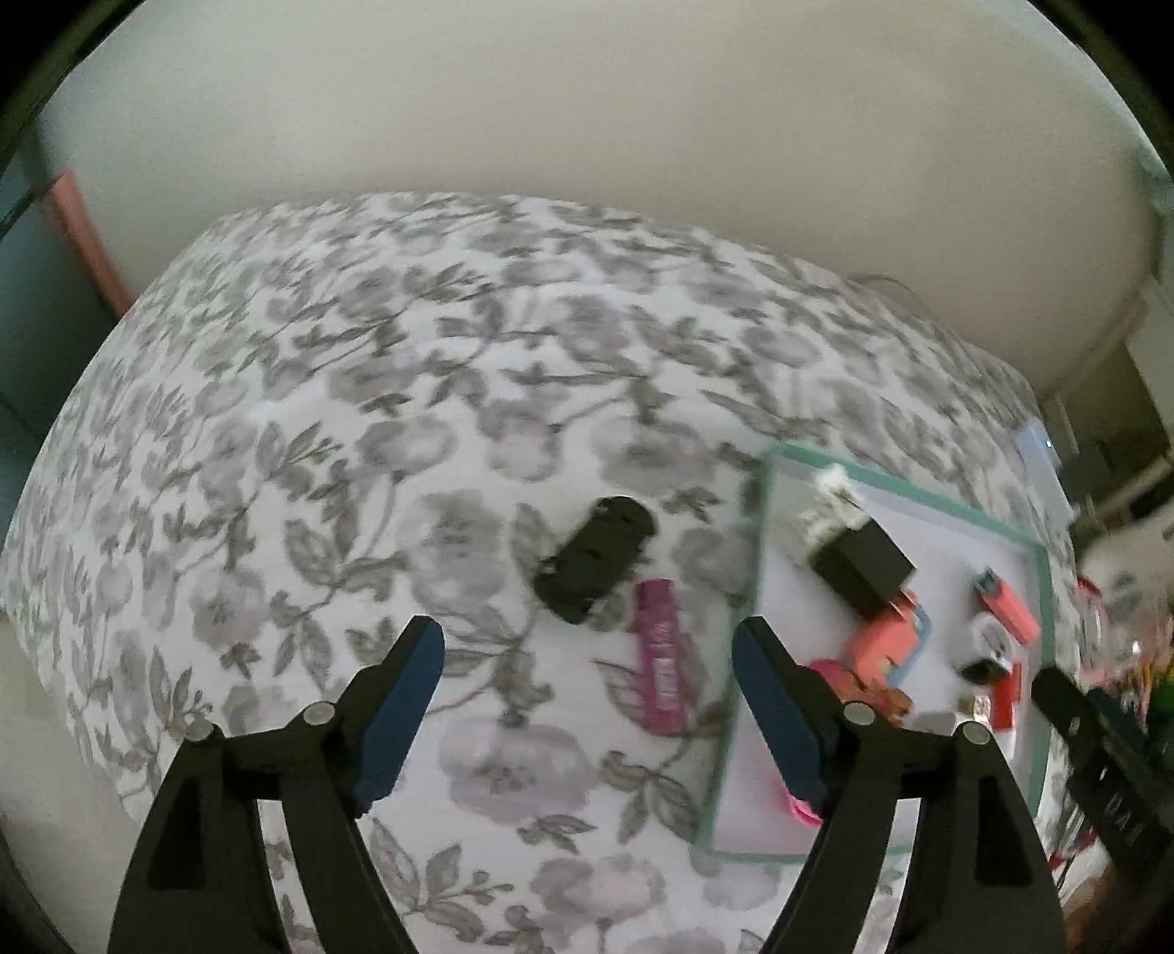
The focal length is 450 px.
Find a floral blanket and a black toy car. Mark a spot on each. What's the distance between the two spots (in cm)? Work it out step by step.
Floral blanket: pixel (348, 422), depth: about 28.2 cm
Black toy car: pixel (585, 571), depth: about 21.9 cm
Gap in the image plane: about 18.8 cm
Depth gap = 28.2 - 21.9 = 6.3 cm
Straight-line distance = sqrt(gap in the image plane^2 + depth gap^2) = sqrt(18.8^2 + 6.3^2) = 19.8 cm
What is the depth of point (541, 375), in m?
0.302
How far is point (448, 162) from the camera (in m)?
0.411
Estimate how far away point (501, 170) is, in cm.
41.5
